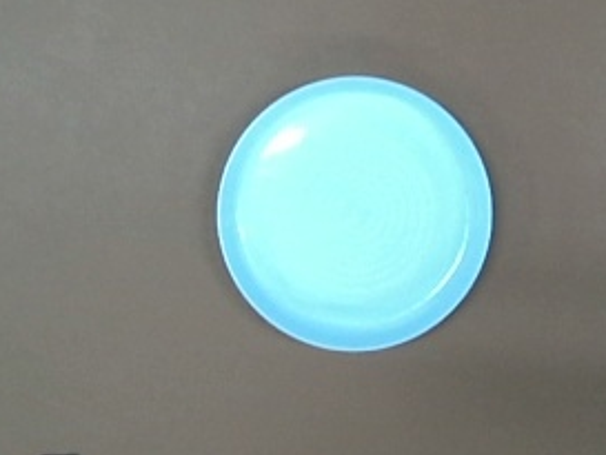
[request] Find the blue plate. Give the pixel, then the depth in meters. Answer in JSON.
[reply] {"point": [356, 211], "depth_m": 0.596}
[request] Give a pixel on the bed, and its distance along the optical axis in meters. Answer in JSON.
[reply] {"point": null, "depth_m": null}
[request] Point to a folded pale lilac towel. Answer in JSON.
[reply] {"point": null}
